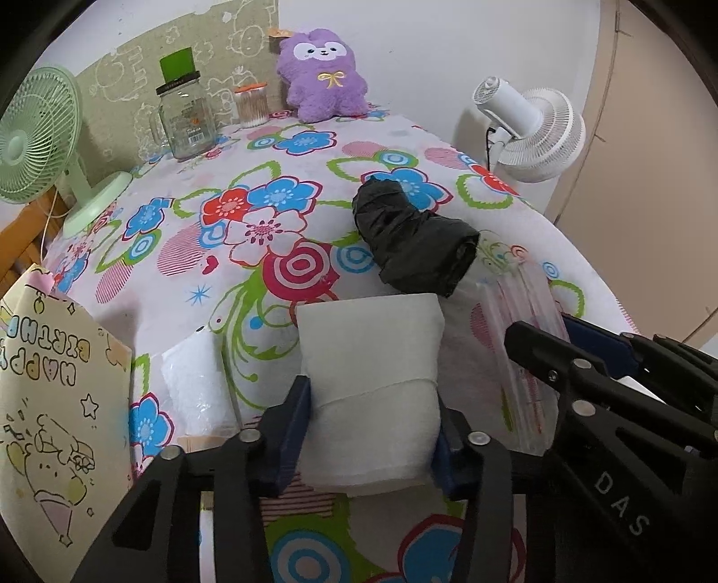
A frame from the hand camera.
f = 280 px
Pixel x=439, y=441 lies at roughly 3.2 inches from the camera.
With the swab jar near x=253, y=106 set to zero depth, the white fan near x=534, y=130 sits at 3.6 inches.
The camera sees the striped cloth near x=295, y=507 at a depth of 3.8 inches.
